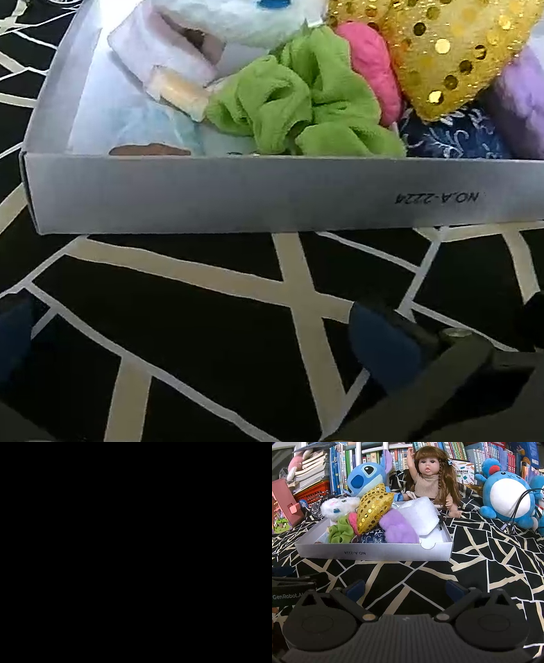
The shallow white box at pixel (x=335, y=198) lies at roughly 18.2 cm from the camera.
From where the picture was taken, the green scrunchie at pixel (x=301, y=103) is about 19.1 cm away.
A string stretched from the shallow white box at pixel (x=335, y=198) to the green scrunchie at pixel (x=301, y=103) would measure 3.9 cm.
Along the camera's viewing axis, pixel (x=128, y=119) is 22.3 cm out.
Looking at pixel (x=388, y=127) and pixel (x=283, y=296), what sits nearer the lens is pixel (x=283, y=296).
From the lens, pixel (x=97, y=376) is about 13.6 cm away.
